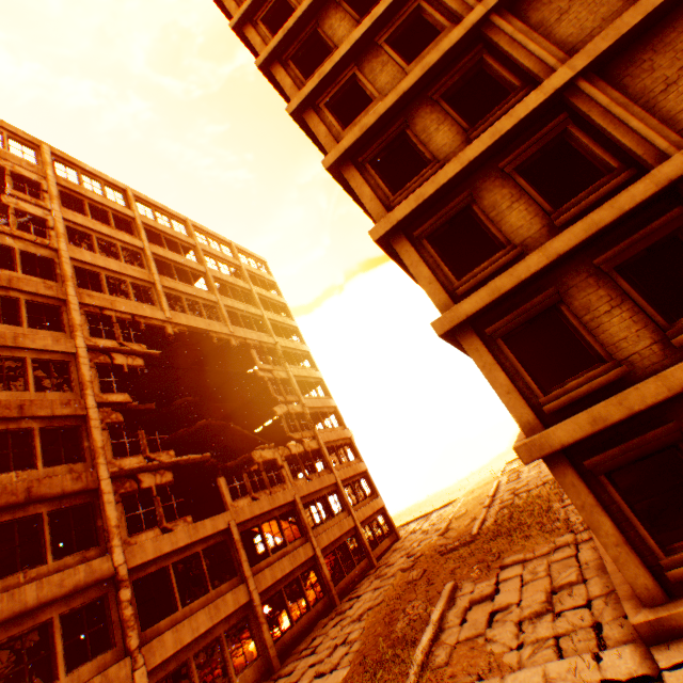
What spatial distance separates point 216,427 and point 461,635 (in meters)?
18.0

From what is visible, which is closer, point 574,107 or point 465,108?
point 574,107

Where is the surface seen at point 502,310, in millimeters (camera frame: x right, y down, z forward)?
(3599, -705, 7652)

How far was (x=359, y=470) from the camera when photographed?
1090 inches

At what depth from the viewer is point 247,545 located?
89.4ft

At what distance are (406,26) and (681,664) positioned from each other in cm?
1518

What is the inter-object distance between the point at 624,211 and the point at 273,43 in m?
12.7

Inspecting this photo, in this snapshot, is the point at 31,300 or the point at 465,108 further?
the point at 31,300

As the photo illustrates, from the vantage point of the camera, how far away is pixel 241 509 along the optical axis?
16797 millimetres

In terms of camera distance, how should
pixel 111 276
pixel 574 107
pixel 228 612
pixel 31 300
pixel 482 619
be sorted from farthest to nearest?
pixel 111 276
pixel 31 300
pixel 228 612
pixel 482 619
pixel 574 107

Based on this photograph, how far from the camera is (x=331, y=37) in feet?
37.6

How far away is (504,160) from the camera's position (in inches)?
314

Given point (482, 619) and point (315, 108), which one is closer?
point (482, 619)

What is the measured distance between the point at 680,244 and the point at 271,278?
1294 inches

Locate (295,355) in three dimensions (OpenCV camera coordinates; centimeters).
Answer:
(-455, 141, 3347)

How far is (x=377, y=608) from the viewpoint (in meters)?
14.2

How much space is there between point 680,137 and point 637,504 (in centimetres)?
923

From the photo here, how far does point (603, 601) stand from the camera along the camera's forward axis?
706 cm

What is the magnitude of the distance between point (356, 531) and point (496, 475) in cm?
1458

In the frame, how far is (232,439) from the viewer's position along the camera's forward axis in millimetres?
24625

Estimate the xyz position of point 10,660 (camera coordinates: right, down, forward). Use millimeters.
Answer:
(-14555, 13992, 15000)

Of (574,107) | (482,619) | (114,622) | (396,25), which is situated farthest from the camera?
(114,622)

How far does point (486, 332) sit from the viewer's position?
762cm
